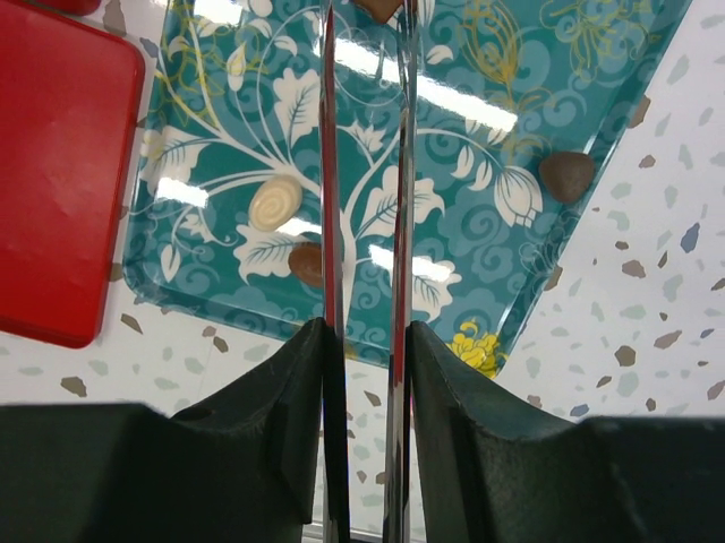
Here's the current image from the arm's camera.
In 'from the camera, the red lid at (71, 79) is on the ___ of the oval brown chocolate at (306, 257)', which option is incorrect, right or left?
right
Rotate this image 180 degrees: would the oval brown chocolate at (306, 257) then appear lower than the red lid at (71, 79)?
no
If the arm must approach the red lid at (71, 79) from the side without crossing over the oval brown chocolate at (306, 257) in the image, should it come from the right or left?
left
